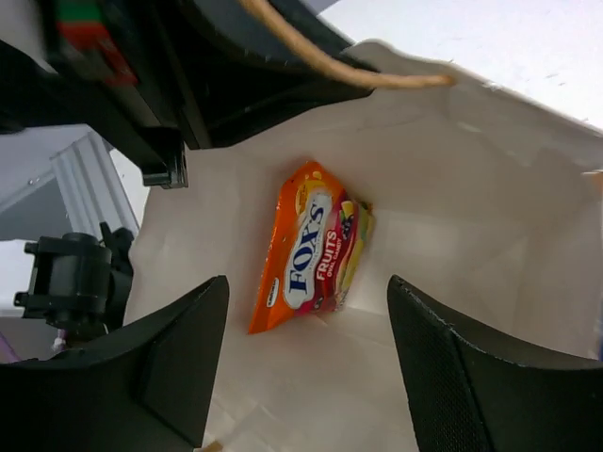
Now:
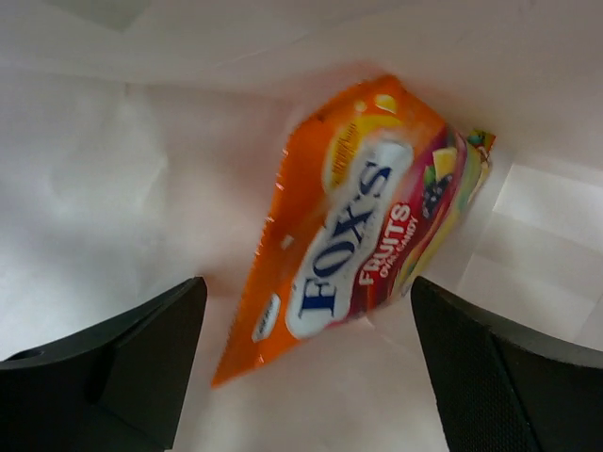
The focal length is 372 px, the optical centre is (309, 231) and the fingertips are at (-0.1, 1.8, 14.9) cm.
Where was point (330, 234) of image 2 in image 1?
[300, 241]
